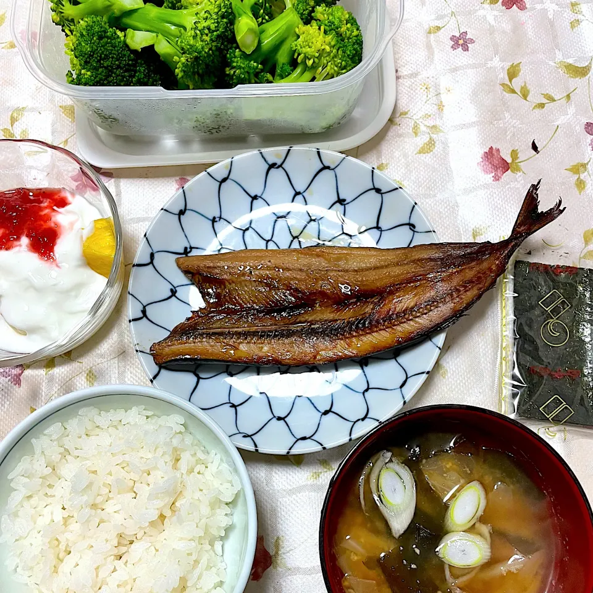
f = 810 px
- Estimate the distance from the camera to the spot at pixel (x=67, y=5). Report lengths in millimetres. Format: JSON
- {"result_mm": 383}
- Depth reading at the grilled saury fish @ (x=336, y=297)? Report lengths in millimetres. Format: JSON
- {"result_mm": 401}
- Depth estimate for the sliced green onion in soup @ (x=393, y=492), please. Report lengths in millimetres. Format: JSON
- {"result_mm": 369}
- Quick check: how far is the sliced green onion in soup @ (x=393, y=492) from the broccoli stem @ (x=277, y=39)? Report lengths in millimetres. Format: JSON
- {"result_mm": 223}
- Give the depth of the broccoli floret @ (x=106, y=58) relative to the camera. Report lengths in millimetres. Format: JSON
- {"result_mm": 381}
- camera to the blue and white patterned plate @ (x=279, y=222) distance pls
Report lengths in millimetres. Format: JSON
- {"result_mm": 423}
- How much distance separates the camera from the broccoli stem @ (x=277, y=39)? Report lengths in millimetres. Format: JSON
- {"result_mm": 395}
